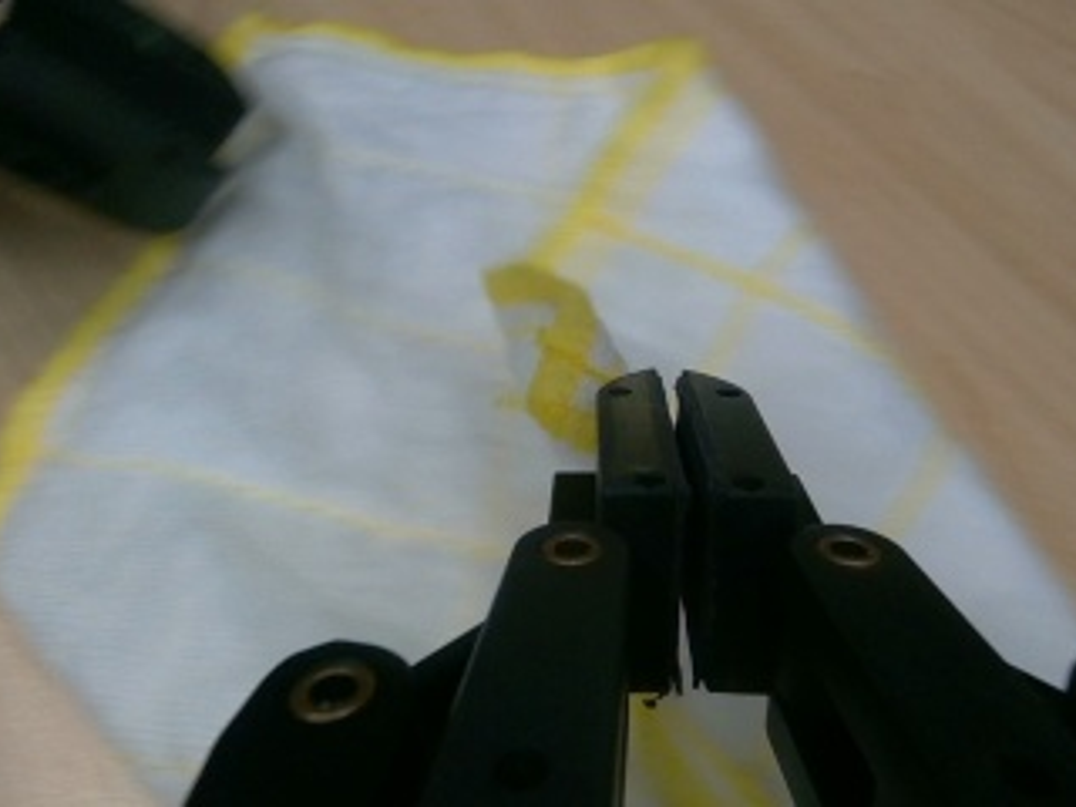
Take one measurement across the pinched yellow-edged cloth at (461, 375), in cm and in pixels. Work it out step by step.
Physical size ≈ 18.5 cm
Endpoints: (5, 440), (867, 319)
Size in the image = √((867 − 5)² + (440 − 319)²) = 870 px
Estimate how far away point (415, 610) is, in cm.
13.3
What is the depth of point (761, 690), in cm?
8.0
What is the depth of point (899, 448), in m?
0.16
